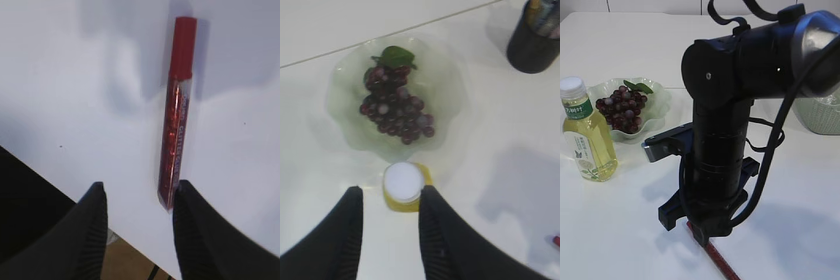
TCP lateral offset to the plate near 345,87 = Left 76 millimeters.
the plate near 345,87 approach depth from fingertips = 394 millimeters.
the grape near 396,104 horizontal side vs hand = Right.
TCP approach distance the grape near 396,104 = 324 millimeters.
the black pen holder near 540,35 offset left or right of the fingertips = Right 218 millimeters.
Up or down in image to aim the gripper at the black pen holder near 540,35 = Up.
